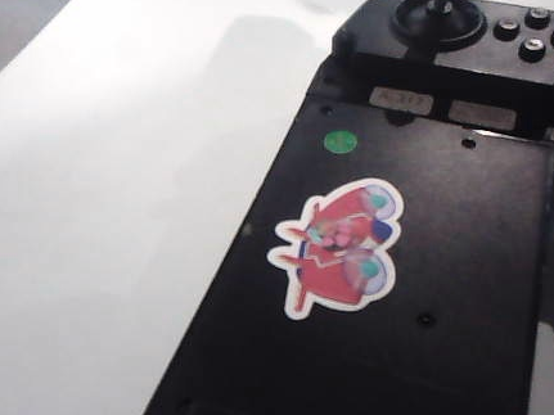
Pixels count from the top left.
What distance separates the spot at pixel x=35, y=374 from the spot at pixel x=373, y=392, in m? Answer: 0.09 m
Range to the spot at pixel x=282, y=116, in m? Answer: 0.24 m
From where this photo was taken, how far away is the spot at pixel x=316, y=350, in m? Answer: 0.14 m
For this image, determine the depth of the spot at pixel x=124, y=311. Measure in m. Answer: 0.17 m
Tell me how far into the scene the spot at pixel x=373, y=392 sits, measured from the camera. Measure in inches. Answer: 5 in
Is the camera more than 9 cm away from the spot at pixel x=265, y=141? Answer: Yes
